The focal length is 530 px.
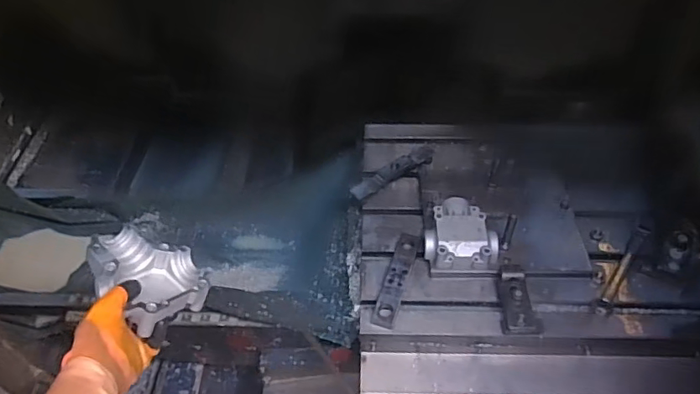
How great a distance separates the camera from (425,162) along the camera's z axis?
118.7 centimetres

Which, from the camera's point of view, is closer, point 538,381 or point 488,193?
point 538,381

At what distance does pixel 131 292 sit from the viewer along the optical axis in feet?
2.137

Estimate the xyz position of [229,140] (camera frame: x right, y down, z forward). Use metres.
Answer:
(-0.441, -0.208, 1.956)

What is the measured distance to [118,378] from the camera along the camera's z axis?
56.7 cm

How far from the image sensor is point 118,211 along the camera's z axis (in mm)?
1337

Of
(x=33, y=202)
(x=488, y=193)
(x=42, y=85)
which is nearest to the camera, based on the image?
(x=488, y=193)

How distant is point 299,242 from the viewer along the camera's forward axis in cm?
125.3

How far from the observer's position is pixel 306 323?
41.18 inches

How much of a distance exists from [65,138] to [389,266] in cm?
150.2

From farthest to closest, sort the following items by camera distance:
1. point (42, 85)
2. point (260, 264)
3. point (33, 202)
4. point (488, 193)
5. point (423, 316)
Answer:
point (42, 85) > point (33, 202) > point (260, 264) > point (488, 193) > point (423, 316)

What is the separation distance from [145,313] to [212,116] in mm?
1430

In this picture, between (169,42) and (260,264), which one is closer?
(260,264)

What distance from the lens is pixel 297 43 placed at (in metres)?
1.769

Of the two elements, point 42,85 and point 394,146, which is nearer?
point 394,146

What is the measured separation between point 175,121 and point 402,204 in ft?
3.866

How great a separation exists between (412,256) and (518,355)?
0.265 meters

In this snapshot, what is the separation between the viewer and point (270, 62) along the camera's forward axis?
1.833 m

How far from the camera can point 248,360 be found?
3.939 feet

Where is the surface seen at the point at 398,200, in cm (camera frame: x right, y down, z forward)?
(10.4, 0.8, 115.5)

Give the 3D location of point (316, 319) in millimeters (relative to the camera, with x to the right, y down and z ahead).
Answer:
(-65, 241, 1044)

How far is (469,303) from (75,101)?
164.3cm

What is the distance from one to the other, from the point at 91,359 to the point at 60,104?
1648 millimetres
